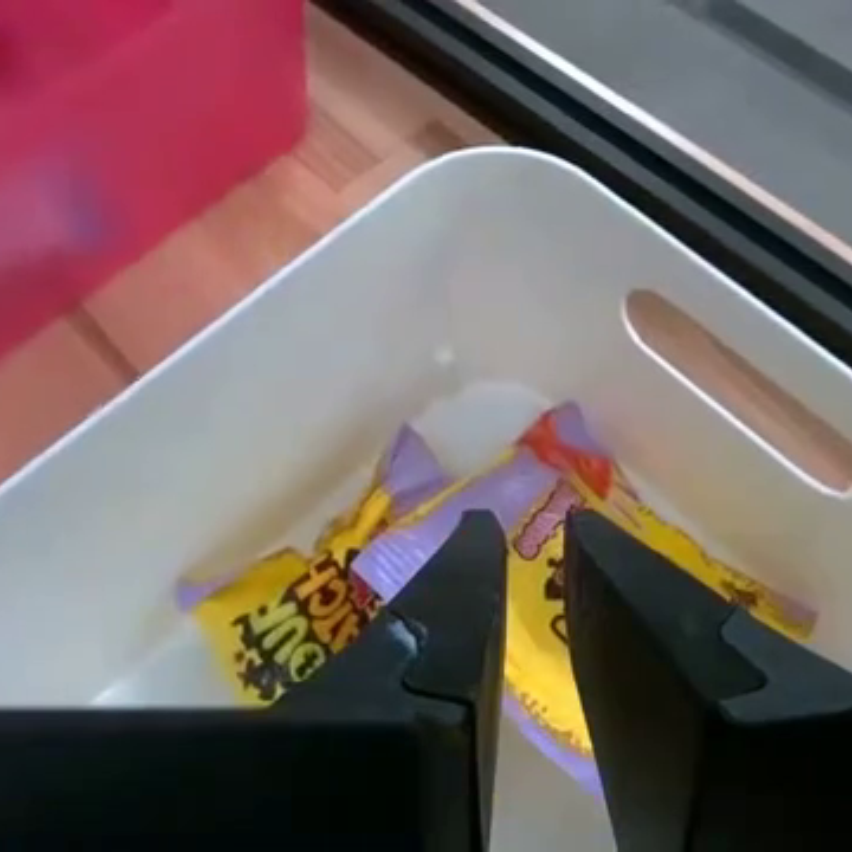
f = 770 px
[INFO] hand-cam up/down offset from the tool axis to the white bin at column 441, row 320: 14 mm up.
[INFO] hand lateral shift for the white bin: 19 mm to the left.
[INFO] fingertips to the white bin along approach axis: 84 mm.
